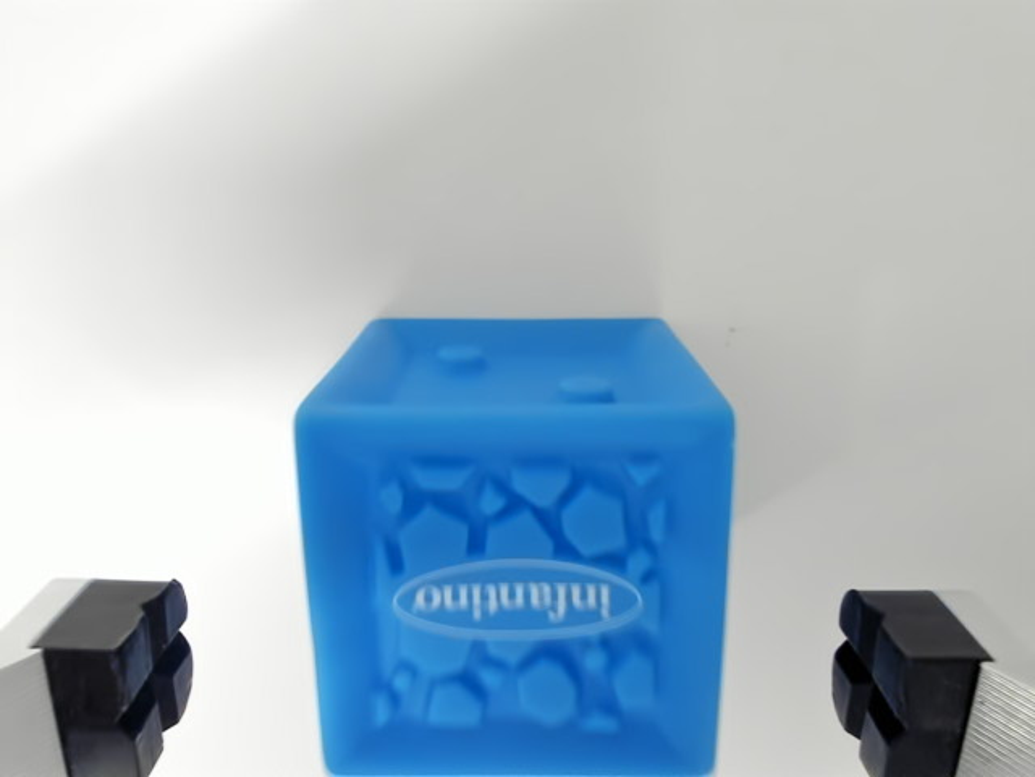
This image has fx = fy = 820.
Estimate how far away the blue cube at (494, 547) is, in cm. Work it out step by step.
True size: about 5.4 cm
Edge pixels: (306, 547), (726, 547)
Size in pixels = 726 - 306 = 420 px
Distance from the camera = focal length * true size / size in pixels = 820 * 5.4 / 420 = 10.5 cm
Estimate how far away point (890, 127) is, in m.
0.137
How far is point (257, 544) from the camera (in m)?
0.159
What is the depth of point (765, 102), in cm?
13.6
